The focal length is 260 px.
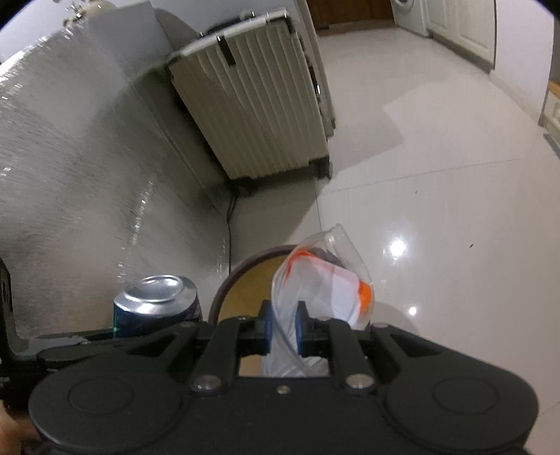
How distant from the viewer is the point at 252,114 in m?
0.648

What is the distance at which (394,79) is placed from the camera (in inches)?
43.46

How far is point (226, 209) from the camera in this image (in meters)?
0.831

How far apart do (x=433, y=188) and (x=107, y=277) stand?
2.776ft

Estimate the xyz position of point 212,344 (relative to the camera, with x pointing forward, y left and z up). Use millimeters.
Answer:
(74, 22, -31)

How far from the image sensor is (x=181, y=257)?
1.729 ft

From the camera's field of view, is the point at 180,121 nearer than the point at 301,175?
Yes

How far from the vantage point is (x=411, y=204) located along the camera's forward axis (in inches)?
27.55

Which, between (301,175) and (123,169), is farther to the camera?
(301,175)

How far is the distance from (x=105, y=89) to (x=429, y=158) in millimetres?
940

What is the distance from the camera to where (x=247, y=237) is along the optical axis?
31.81 inches

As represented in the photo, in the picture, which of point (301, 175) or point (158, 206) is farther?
point (301, 175)

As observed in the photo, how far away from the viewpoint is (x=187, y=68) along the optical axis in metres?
0.508

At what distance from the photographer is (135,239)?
1.319 ft

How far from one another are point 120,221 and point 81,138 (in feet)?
0.519

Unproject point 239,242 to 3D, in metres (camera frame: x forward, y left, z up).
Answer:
(0.804, 0.143, 0.002)

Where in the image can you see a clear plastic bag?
[325,286]

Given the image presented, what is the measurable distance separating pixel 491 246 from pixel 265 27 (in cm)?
79.7
